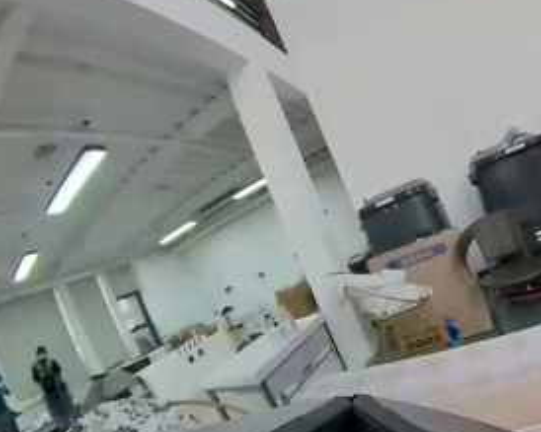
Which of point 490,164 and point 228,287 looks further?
point 228,287

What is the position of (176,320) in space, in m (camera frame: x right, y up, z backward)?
(-1.876, -1.971, -5.645)

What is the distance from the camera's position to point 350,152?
2589mm

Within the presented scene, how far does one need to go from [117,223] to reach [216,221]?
62.92 inches

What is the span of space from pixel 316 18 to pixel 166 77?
152.7 centimetres

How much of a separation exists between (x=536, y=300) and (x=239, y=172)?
4.131 metres

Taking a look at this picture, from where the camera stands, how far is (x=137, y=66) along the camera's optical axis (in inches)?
79.62

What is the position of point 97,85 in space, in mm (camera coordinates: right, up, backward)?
(-1243, 922, -2025)

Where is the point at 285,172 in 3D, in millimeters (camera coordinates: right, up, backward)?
(90, 280, -1935)

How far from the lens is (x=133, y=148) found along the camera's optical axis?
119.56 inches

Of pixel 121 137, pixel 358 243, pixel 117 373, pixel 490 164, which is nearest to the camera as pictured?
pixel 490 164

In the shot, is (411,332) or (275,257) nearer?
(411,332)

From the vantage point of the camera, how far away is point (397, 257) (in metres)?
1.616

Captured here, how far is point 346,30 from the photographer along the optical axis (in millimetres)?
2526

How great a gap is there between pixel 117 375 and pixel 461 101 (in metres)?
4.425

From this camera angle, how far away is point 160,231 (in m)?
5.171

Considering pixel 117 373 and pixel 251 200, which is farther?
pixel 251 200

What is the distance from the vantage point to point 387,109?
7.835ft

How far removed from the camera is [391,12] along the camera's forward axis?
90.70 inches

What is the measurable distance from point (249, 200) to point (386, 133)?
3076 mm

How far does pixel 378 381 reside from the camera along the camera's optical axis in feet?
1.393

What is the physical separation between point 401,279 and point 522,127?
177.9 cm

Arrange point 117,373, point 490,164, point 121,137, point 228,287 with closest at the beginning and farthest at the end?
1. point 490,164
2. point 121,137
3. point 117,373
4. point 228,287
